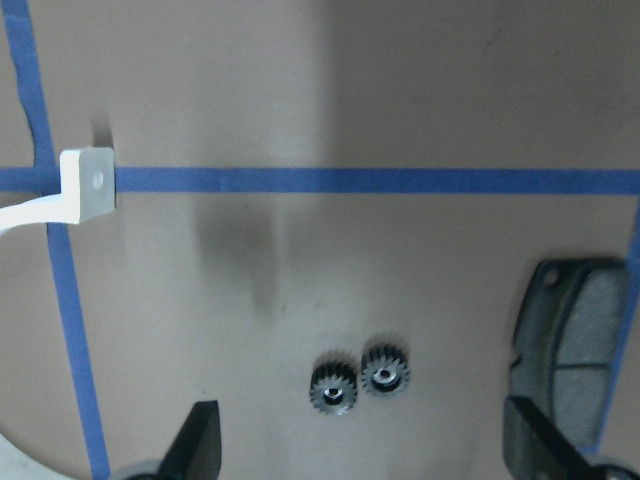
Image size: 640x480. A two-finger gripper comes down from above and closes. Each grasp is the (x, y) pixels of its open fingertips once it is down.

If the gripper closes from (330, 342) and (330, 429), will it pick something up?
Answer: Yes

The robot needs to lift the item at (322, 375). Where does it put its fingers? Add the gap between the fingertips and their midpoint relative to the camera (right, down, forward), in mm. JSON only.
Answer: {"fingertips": [[314, 337], [353, 433]], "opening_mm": 56, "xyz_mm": [6, 67, 215]}

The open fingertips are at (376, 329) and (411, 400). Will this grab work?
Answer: Yes

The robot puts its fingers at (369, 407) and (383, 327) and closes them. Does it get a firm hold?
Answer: Yes

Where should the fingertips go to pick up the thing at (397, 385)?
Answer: [[381, 412], [382, 325]]

